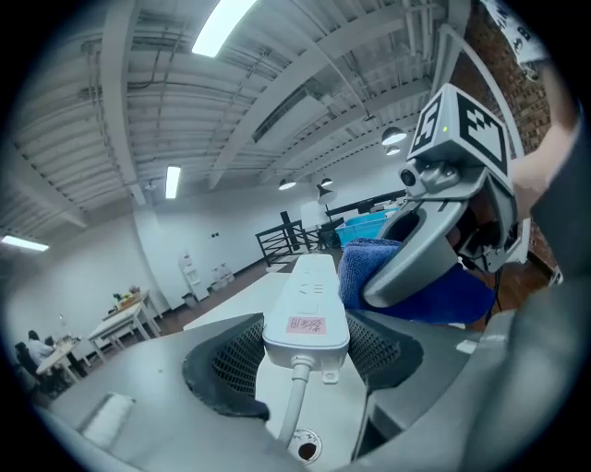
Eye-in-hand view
Query: Which of these two is further from the camera: point (185, 241), the power strip at (305, 310)? Tell me briefly.
Result: Of point (185, 241) and the power strip at (305, 310), the camera is farther from point (185, 241).
Query: what is distance of point (253, 177) to the camera
Tell me briefly.
Result: The z-distance from the camera to point (253, 177) is 4.36 m.
Query: Who is nearer to the camera, point (346, 348) or point (295, 145)? Tell me briefly.
Result: Between point (346, 348) and point (295, 145), the one closer to the camera is point (346, 348).
Query: Please tell me whether point (172, 271) or point (386, 157) is farther from the camera. Tell me briefly.
Result: In this photo, of point (172, 271) and point (386, 157), the more distant one is point (386, 157).
